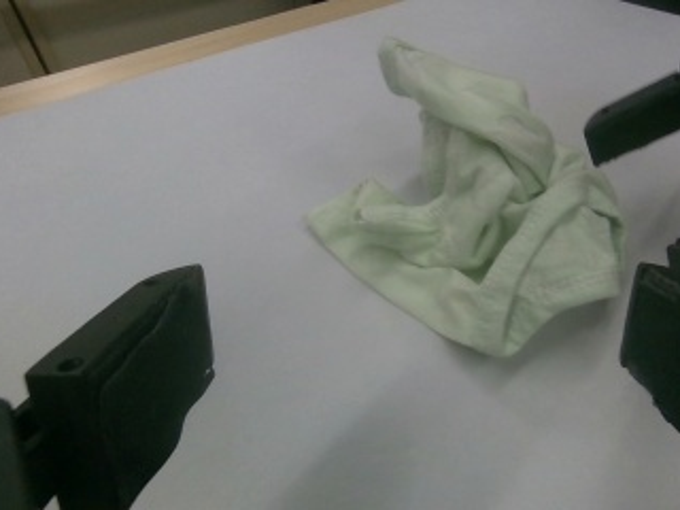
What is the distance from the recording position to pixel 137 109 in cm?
30.5

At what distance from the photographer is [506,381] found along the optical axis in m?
0.160

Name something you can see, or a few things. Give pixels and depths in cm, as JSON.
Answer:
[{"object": "cloth", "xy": [481, 245], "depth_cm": 17.9}]

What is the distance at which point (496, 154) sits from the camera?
0.566ft

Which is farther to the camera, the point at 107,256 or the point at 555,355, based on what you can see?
the point at 107,256

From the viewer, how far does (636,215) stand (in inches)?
8.62

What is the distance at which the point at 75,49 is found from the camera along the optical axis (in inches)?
50.23

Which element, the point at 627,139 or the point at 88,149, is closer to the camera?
the point at 627,139

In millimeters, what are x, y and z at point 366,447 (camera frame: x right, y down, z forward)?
(9, 61, 147)

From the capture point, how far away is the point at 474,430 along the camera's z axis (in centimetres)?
14.9

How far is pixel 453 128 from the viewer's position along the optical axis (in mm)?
181

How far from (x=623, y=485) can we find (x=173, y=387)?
0.136m

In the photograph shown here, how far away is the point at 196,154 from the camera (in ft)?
0.876

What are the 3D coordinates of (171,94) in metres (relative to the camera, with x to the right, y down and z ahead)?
(-0.114, -0.109, 0.318)

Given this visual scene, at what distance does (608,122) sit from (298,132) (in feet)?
0.554

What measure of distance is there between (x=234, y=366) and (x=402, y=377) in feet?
0.199

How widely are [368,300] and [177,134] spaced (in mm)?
170

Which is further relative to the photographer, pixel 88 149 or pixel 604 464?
pixel 88 149
